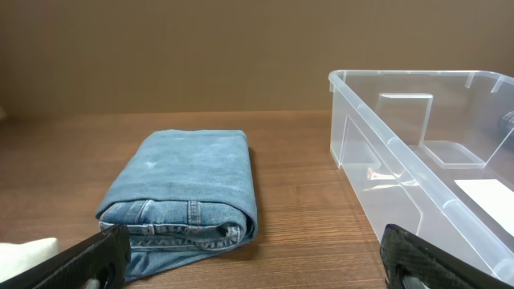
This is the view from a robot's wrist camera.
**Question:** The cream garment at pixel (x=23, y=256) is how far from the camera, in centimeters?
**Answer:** Around 21.7 centimeters.

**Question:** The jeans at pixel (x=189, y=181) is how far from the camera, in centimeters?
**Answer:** Around 31.6 centimeters.

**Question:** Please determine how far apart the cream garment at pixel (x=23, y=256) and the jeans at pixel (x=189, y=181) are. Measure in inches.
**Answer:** It's about 6.2 inches.

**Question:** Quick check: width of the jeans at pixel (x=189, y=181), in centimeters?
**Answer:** I'd put it at 17.9 centimeters.

